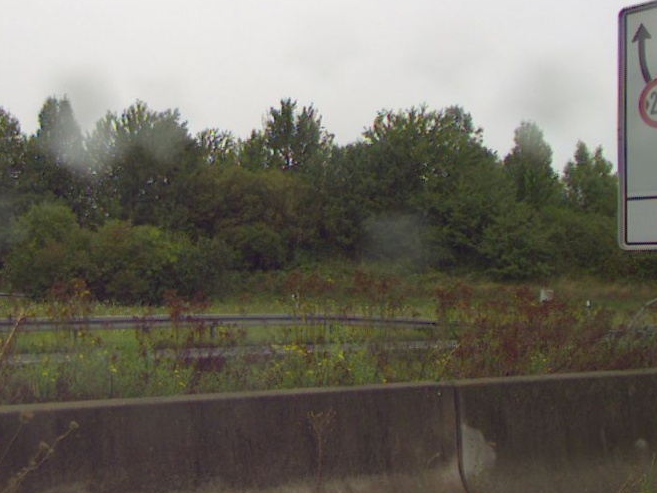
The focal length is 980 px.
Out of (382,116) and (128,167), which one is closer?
(128,167)

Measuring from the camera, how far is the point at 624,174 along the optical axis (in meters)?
9.18

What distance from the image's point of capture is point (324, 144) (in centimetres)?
6514

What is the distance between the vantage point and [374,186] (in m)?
65.0

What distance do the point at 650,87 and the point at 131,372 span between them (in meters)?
5.93

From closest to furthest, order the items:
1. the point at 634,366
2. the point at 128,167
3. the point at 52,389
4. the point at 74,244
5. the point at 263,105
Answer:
the point at 52,389 → the point at 634,366 → the point at 74,244 → the point at 128,167 → the point at 263,105

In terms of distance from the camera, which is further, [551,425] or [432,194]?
[432,194]

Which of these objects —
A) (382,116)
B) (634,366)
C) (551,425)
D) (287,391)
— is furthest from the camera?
(382,116)

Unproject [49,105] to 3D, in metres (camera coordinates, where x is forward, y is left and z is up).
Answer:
(65.04, 18.85, 9.32)

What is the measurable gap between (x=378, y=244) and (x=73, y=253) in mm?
29769

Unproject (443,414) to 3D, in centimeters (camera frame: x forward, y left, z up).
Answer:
(558, -59, -87)

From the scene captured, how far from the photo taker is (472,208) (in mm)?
64457

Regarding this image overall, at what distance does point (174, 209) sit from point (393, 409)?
56752 millimetres

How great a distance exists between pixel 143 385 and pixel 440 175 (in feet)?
204

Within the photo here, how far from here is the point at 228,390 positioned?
4729 millimetres

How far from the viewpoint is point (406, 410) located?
17.8 ft

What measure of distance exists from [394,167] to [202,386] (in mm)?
60311

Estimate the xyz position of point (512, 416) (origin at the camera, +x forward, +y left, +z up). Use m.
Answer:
(5.89, -0.99, -0.92)

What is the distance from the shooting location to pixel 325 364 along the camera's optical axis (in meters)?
5.37

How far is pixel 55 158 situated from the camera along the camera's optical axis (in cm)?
6322

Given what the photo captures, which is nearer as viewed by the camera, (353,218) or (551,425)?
(551,425)

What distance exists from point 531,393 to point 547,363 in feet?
2.39

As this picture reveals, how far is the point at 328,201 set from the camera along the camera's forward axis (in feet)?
208
